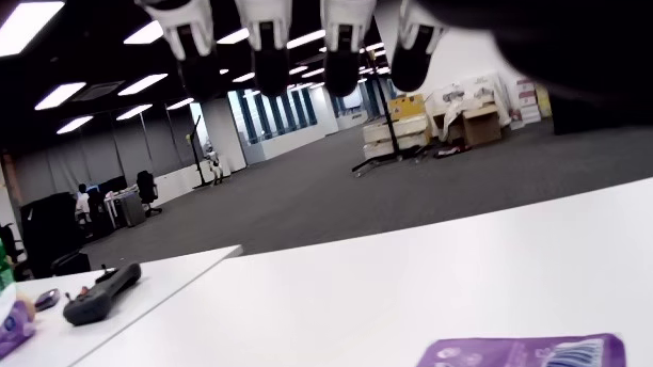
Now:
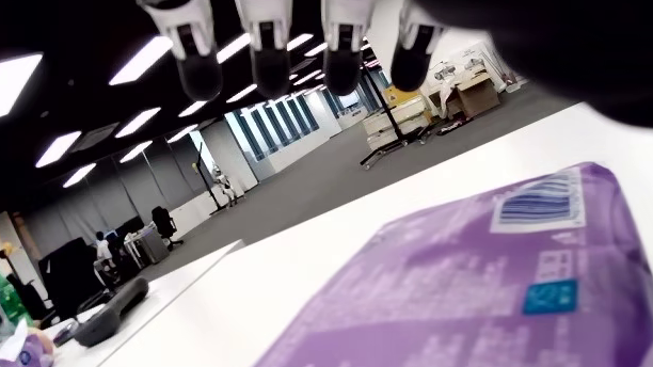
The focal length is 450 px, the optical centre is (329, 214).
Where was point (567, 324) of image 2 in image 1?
out of view
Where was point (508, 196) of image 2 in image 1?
[549, 357]
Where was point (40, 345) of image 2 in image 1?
[25, 312]
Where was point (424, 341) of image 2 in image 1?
out of view
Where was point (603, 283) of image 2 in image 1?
out of view
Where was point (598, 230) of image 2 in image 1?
out of view
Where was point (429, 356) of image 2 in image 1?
out of view
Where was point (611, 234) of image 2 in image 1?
out of view
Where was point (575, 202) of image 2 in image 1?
out of view
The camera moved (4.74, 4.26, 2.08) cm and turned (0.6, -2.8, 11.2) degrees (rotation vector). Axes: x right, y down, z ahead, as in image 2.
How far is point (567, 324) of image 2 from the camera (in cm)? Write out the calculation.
In image 1: out of view, so can't triangulate
Depth ~ 6.2 cm
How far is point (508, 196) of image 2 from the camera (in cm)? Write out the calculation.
In image 1: (549, 357)
Lens distortion: too large to triangulate
Depth ~ 12.0 cm
